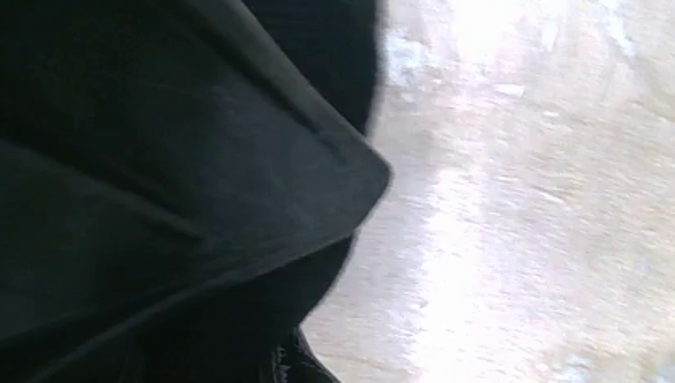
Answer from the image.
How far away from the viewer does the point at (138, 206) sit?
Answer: Approximately 81 millimetres
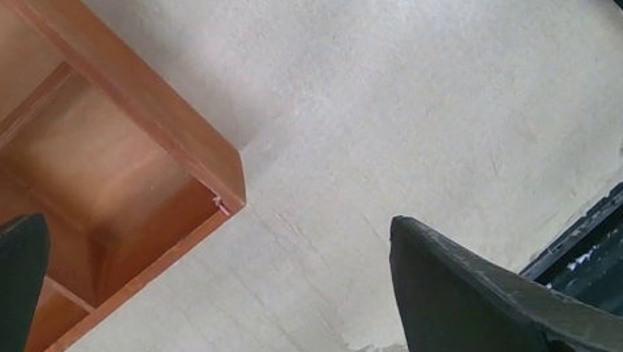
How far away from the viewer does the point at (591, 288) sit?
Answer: Approximately 372 millimetres
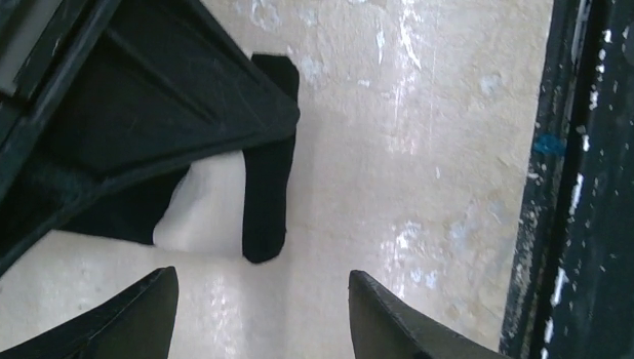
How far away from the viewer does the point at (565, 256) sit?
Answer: Approximately 219 millimetres
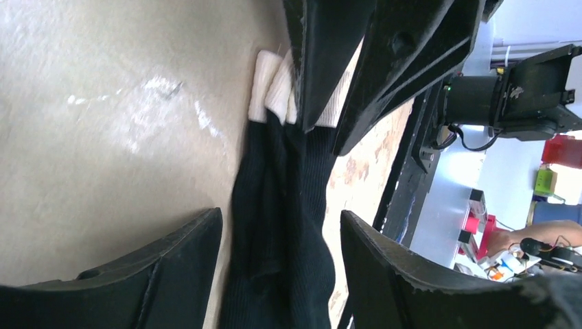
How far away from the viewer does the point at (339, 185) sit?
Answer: Approximately 247 millimetres
